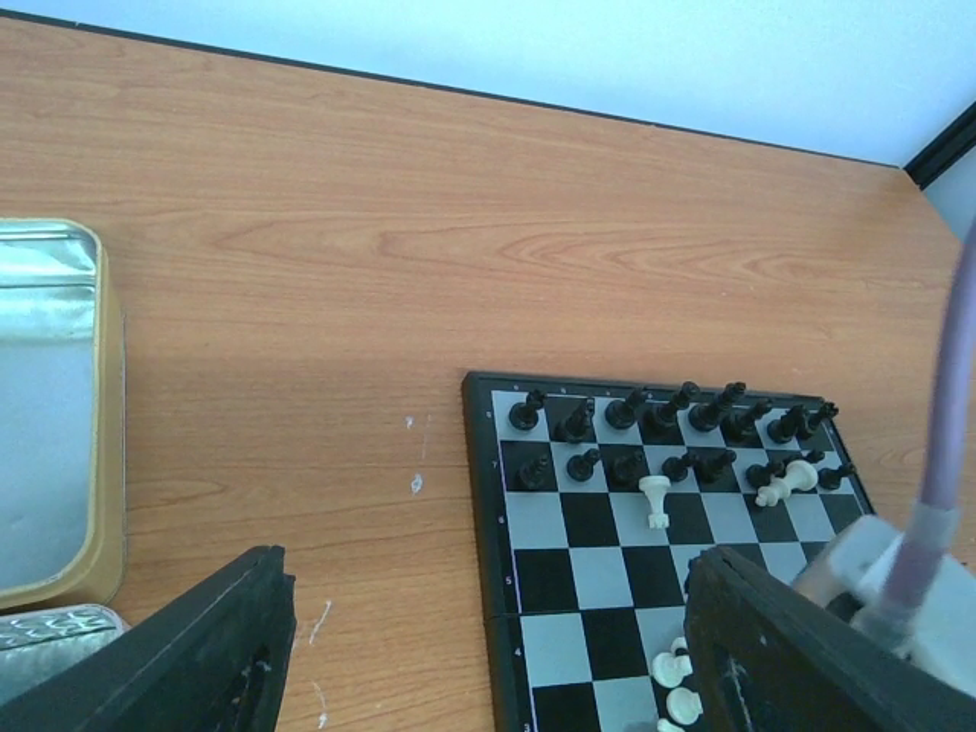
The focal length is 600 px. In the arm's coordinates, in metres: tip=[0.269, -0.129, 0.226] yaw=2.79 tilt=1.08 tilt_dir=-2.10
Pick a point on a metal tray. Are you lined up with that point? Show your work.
Metal tray: at (63, 365)
Spot straight below the gripper: (343, 716)
Error right in the image ≈ -0.167 m
Error up in the image ≈ 0.154 m
Image right, in the arm's axes = (cos(yaw), sin(yaw)) = (cos(2.79), sin(2.79)) = (-0.939, 0.344)
Image up, in the arm's axes = (-sin(yaw), cos(yaw)) = (-0.344, -0.939)
Move = error right × image right + error up × image up = -0.167 × (-0.939, 0.344) + 0.154 × (-0.344, -0.939) = (0.104, -0.202) m
New position = tip + move = (0.269, -0.129) + (0.104, -0.202) = (0.373, -0.331) m
Length of the move = √(0.104² + (-0.202)²) = 0.227 m
Lined up (within 0.02 m)? 0.227 ≥ 0.02, so no
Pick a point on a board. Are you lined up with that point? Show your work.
Board: at (581, 583)
Spot straight below the gripper: (343, 716)
Error right in the image ≈ 0.113 m
Error up in the image ≈ 0.064 m
Image right, in the arm's axes = (cos(yaw), sin(yaw)) = (cos(2.79), sin(2.79)) = (-0.939, 0.344)
Image up, in the arm's axes = (-sin(yaw), cos(yaw)) = (-0.344, -0.939)
Move = error right × image right + error up × image up = 0.113 × (-0.939, 0.344) + 0.064 × (-0.344, -0.939) = (-0.128, -0.021) m
New position = tip + move = (0.269, -0.129) + (-0.128, -0.021) = (0.141, -0.150) m
Length of the move = √((-0.128)² + (-0.021)²) = 0.130 m
Lined up (within 0.02 m)? 0.130 ≥ 0.02, so no
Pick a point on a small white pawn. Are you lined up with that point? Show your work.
Small white pawn: at (801, 473)
Spot straight below the gripper: (343, 716)
Error right in the image ≈ 0.265 m
Error up in the image ≈ 0.140 m
Image right, in the arm's axes = (cos(yaw), sin(yaw)) = (cos(2.79), sin(2.79)) = (-0.939, 0.344)
Image up, in the arm's axes = (-sin(yaw), cos(yaw)) = (-0.344, -0.939)
Move = error right × image right + error up × image up = 0.265 × (-0.939, 0.344) + 0.140 × (-0.344, -0.939) = (-0.297, -0.040) m
New position = tip + move = (0.269, -0.129) + (-0.297, -0.040) = (-0.028, -0.169) m
Length of the move = √((-0.297)² + (-0.040)²) = 0.300 m
Lined up (within 0.02 m)? 0.300 ≥ 0.02, so no
